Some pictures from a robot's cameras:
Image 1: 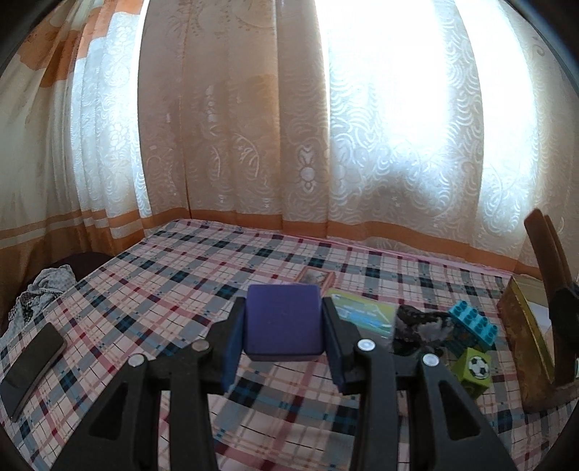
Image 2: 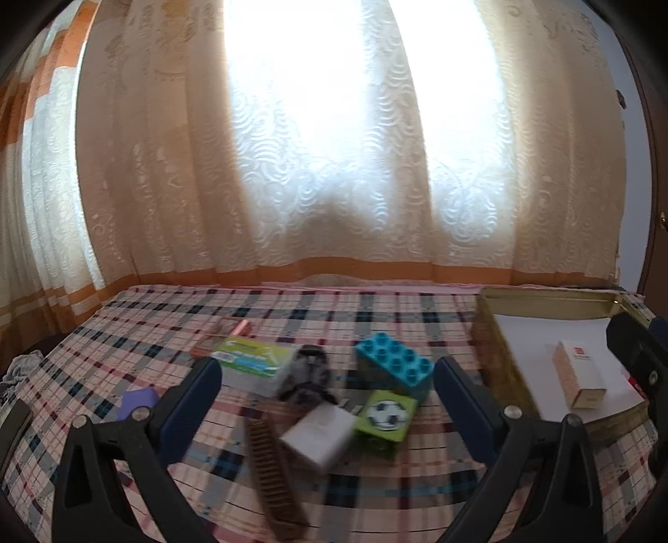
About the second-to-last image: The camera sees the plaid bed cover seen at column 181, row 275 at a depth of 0.293 metres.
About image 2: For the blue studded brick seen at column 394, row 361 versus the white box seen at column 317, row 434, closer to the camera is the white box.
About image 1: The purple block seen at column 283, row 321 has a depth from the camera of 0.102 metres.
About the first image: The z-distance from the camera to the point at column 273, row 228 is 0.431 metres.
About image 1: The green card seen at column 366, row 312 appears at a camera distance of 0.195 metres.
